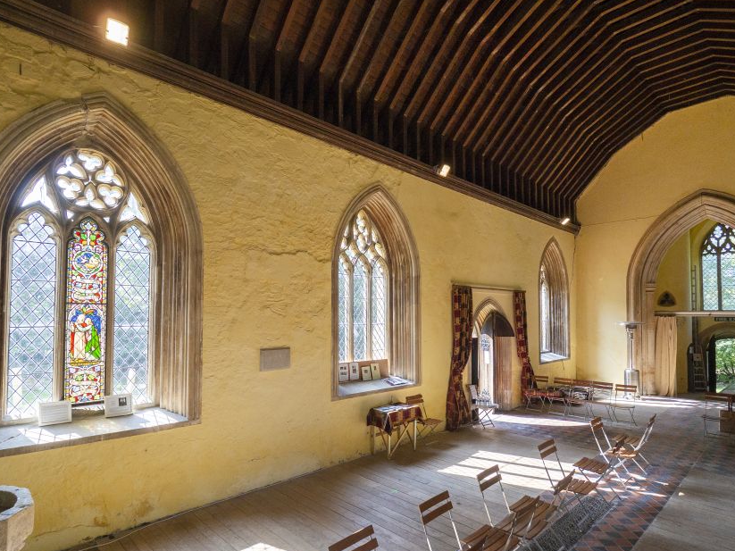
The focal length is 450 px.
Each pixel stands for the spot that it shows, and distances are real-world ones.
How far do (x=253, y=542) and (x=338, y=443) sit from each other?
8.59 ft

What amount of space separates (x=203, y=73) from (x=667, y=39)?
908 centimetres

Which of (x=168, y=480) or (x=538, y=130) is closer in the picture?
(x=168, y=480)

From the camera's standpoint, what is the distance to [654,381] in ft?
44.9

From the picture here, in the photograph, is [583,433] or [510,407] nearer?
[583,433]

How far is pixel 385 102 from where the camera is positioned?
27.1ft

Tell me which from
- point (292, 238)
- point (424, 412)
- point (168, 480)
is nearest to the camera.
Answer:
point (168, 480)

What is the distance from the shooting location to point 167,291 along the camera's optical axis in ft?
18.7

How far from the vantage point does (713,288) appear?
49.3 ft

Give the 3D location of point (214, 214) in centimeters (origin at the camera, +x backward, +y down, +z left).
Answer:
(-583, -76, 195)

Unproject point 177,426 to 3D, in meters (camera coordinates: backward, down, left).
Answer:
(-5.25, 1.79, 2.25)

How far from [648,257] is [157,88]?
1348 centimetres

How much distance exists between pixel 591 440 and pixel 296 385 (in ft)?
19.2

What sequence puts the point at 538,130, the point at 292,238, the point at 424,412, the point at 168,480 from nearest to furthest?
the point at 168,480 → the point at 292,238 → the point at 424,412 → the point at 538,130

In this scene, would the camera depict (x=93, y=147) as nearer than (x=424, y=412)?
Yes

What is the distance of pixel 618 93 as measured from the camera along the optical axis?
11.1 meters

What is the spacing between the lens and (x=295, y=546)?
14.6 ft

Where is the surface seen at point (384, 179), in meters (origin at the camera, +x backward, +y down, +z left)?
(-8.26, -1.70, -0.31)

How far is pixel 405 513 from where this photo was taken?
17.2ft

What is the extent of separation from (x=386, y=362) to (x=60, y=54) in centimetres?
661

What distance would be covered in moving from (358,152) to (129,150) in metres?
3.61

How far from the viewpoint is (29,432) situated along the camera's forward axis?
4.58m

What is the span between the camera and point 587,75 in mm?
9959
